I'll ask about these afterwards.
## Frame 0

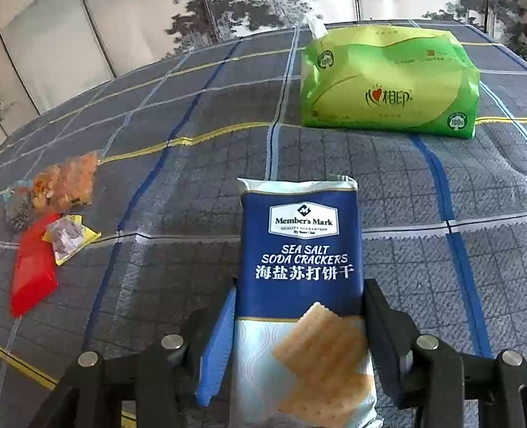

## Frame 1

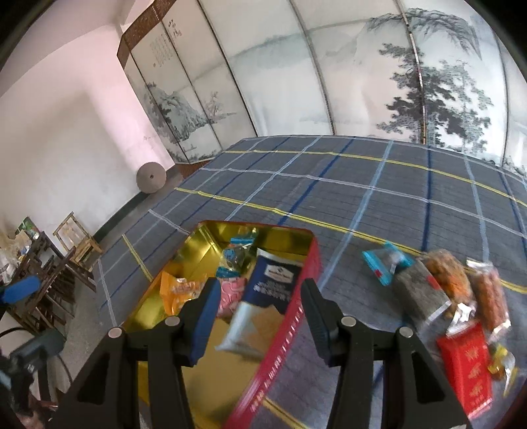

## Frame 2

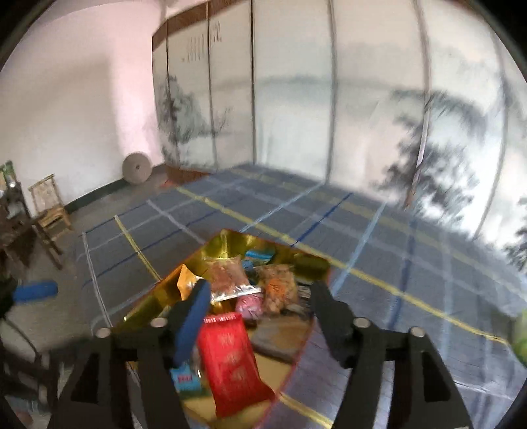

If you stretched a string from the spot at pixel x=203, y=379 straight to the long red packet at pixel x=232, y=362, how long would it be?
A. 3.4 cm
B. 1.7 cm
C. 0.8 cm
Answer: A.
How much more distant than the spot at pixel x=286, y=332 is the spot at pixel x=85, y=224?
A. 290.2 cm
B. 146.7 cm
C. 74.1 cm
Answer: B.
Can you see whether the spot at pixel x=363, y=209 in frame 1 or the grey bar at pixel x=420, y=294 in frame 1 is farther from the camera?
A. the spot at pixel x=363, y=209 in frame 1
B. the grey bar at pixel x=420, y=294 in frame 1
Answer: A.
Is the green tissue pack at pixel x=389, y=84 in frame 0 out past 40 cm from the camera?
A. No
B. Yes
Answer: A.
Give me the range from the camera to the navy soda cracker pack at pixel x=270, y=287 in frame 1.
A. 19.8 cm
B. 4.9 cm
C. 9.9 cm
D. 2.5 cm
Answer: A.
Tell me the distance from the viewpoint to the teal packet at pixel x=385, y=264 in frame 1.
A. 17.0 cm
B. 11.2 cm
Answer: A.
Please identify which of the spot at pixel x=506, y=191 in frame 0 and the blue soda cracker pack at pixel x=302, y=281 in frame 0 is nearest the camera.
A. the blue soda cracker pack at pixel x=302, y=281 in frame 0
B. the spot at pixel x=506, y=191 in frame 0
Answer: A.
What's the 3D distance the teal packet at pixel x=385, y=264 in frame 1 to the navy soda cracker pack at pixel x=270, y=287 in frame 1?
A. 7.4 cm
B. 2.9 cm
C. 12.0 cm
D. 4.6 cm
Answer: C.
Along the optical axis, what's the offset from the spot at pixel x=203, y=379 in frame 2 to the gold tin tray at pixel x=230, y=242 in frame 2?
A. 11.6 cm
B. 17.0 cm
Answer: B.
